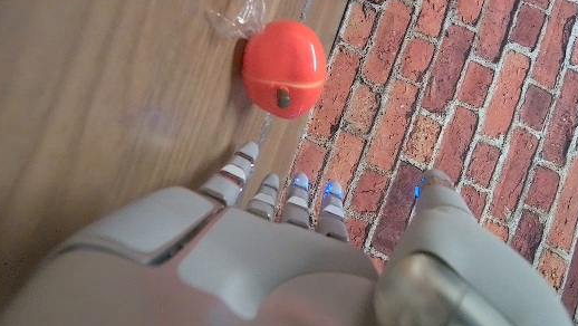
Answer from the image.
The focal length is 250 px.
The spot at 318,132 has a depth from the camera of 52.1 centimeters.
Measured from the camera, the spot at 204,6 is 12.1 centimeters away.
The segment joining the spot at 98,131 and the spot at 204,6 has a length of 6.8 centimeters.
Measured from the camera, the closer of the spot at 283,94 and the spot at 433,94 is the spot at 283,94.
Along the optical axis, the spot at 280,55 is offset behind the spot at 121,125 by 5.1 centimeters.
